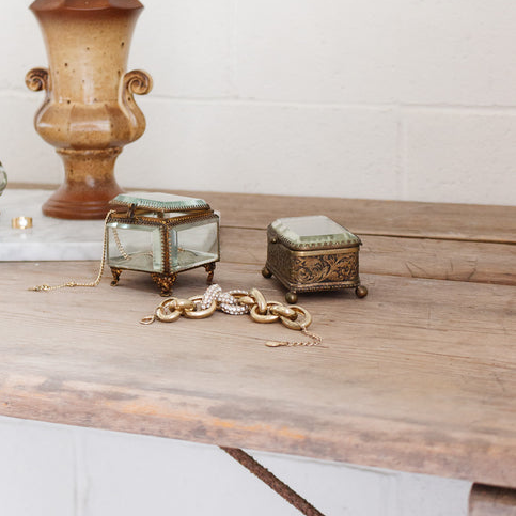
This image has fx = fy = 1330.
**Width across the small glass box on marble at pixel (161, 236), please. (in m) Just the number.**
0.09

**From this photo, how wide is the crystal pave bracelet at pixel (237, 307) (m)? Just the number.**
0.02

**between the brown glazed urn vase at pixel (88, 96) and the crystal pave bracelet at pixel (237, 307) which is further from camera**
brown glazed urn vase

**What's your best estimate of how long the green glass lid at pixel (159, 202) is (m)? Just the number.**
0.09

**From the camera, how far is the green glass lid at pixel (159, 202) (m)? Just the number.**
1.23

